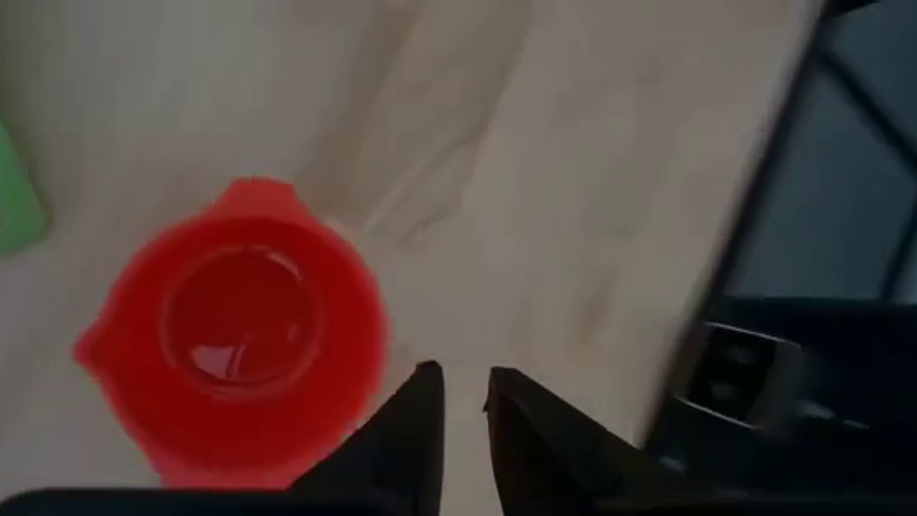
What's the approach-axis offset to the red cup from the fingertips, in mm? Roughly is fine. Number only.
69
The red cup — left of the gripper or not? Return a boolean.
true
